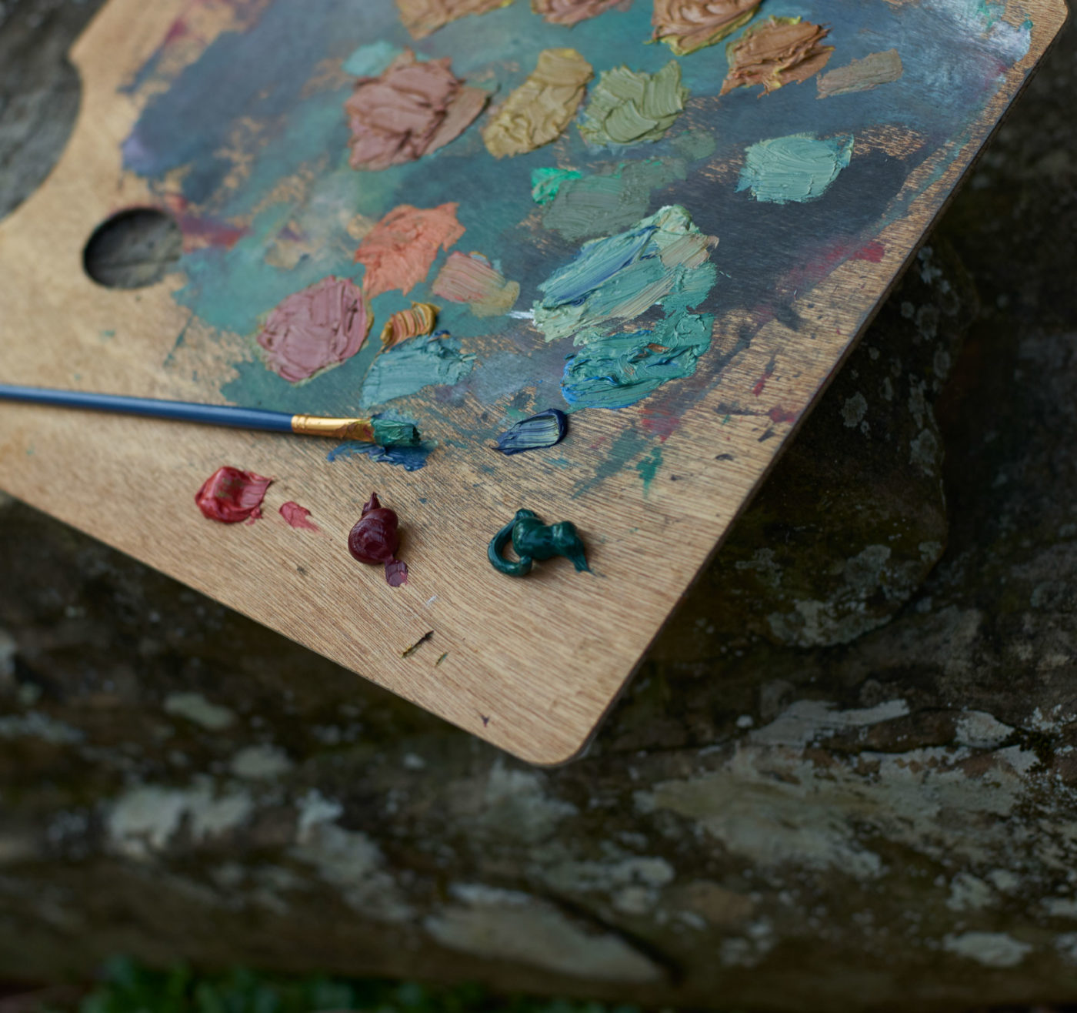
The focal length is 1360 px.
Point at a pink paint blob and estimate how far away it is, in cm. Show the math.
Pixel: (315, 329)
Edges: (266, 364), (362, 294)
Size in pixels = √((362 - 266)² + (364 - 294)²) = 119 px
True size ≈ 3.6 cm
Depth = focal length × true size / size in pixels = 1360 × 3.6 / 119 = 41.1 cm
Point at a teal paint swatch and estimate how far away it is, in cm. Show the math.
Pixel: (794, 167)
Edges: (737, 186), (852, 152)
Size in pixels = √((852 - 737)² + (186 - 152)²) = 120 px
True size ≈ 3.2 cm
Depth = focal length × true size / size in pixels = 1360 × 3.2 / 120 = 36.3 cm
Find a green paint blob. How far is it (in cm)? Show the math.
Pixel: (610, 198)
Edges: (546, 226), (685, 164)
Size in pixels = √((685 - 546)² + (226 - 164)²) = 152 px
True size ≈ 4.3 cm
Depth = focal length × true size / size in pixels = 1360 × 4.3 / 152 = 38.5 cm
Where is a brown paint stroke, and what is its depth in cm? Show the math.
Pixel: (408, 111)
Edges: (349, 142), (481, 88)
Size in pixels = √((481 - 349)² + (142 - 88)²) = 143 px
True size ≈ 4.6 cm
Depth = focal length × true size / size in pixels = 1360 × 4.6 / 143 = 43.7 cm
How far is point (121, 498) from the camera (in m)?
0.40
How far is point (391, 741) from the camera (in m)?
0.50
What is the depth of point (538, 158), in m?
0.41
